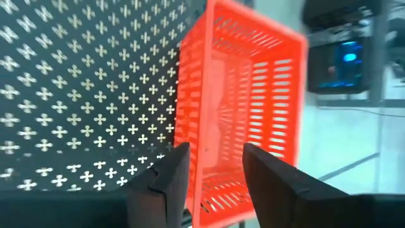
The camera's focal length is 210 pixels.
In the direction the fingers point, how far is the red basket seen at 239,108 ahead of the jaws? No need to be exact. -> 12 cm.
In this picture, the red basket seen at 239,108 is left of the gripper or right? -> Right.
